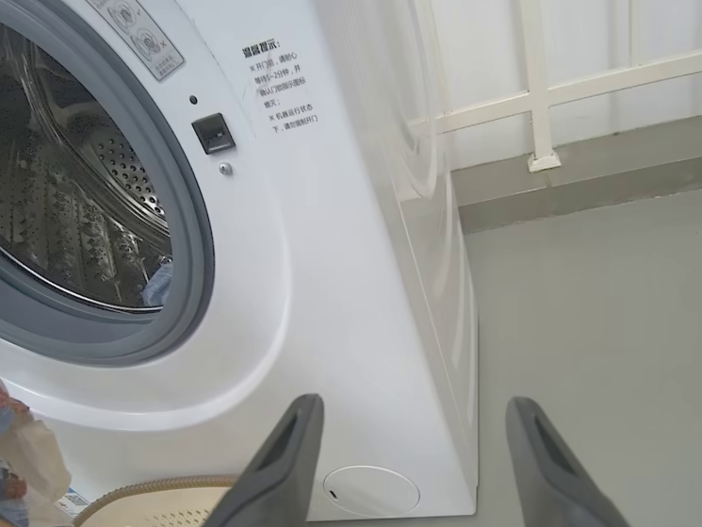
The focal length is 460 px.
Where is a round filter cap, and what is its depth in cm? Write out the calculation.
Location: (370, 488)
Edge pixels: (325, 492), (418, 492)
Size in pixels = 418 - 325 = 93 px
True size: about 10.7 cm
Depth = focal length * true size / size in pixels = 460 * 10.7 / 93 = 52.9 cm
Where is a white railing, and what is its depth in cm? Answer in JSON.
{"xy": [652, 73], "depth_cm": 92.1}
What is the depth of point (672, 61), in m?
0.905
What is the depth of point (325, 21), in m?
0.242
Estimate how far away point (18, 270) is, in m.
0.489
